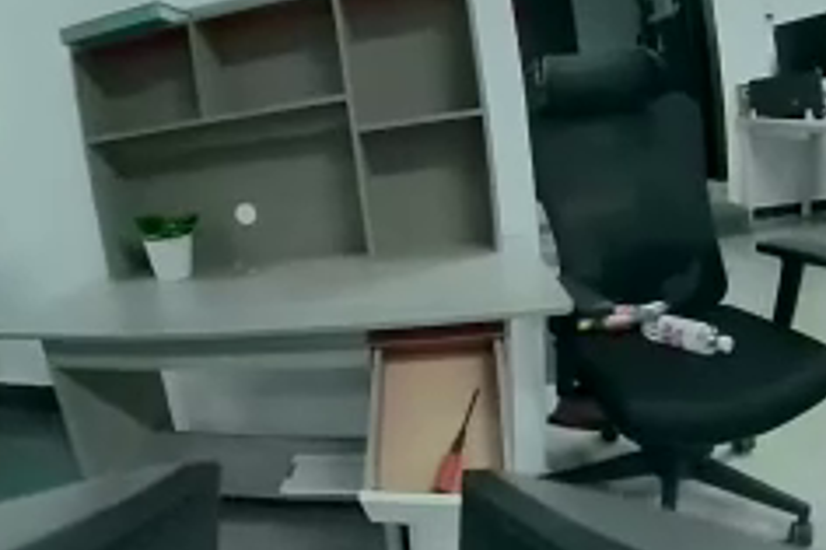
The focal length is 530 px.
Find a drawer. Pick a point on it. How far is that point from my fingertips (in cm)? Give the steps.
Where the fingertips would meet: pixel (305, 471), depth ≈ 10.7 cm
Drawer: pixel (425, 376), depth ≈ 84.2 cm
Ahead = object depth - fingertip depth = 84.2 - 10.7 = 73.5 cm
Right of the fingertips ≈ 14.9 cm
Down from the fingertips ≈ 20.0 cm
Total distance = √(ahead² + right² + down²) = √(73.5² + 14.9² + 20.0²) = 77.6 cm
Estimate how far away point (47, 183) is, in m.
1.426
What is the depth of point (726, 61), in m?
3.103
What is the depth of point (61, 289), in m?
1.481
